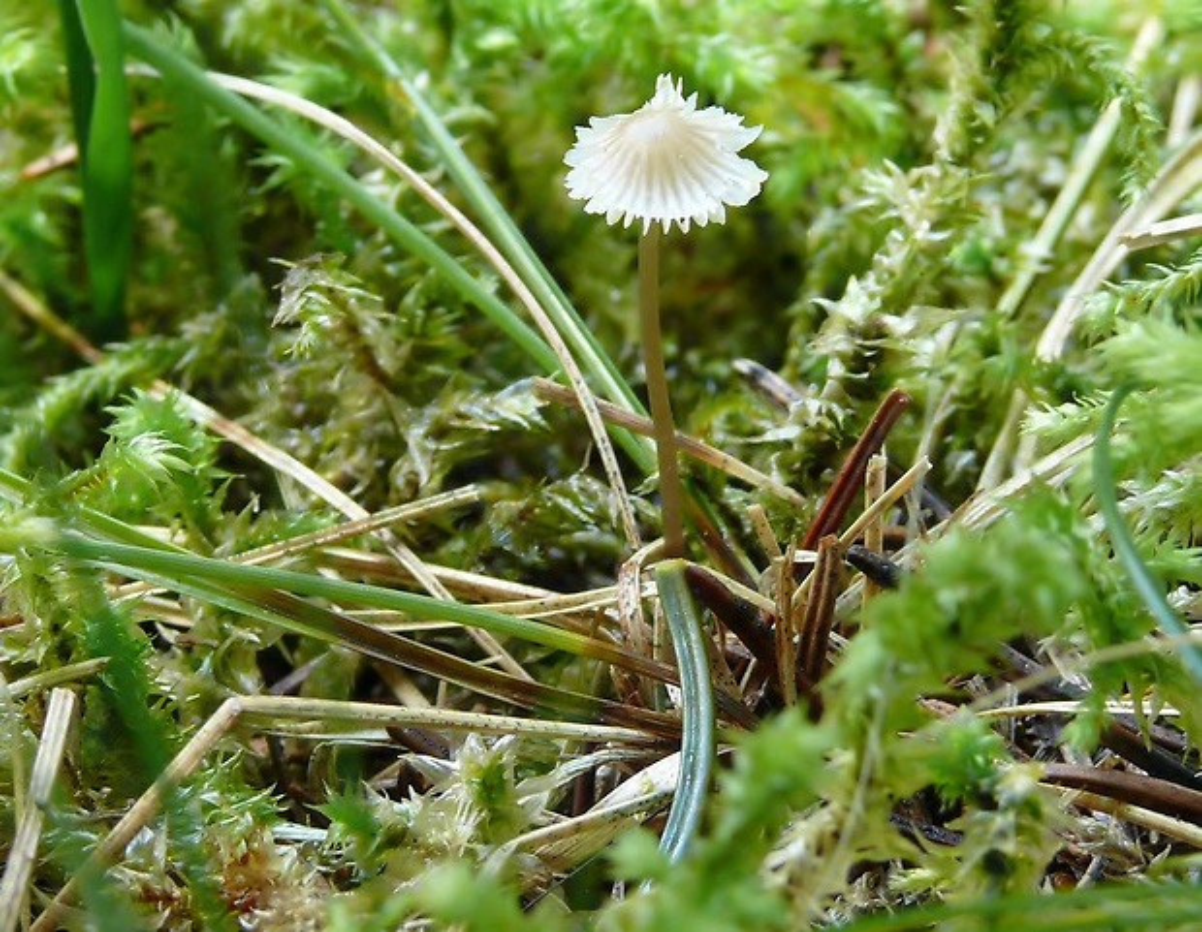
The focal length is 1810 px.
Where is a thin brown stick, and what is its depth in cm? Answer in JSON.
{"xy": [681, 440], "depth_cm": 13.5}
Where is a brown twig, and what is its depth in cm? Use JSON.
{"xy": [855, 469], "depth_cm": 12.6}
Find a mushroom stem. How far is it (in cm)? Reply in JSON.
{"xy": [658, 386], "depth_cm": 12.3}
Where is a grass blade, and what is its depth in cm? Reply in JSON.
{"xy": [338, 186], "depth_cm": 14.7}
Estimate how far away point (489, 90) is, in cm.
17.8
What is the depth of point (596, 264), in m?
0.171
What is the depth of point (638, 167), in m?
0.115
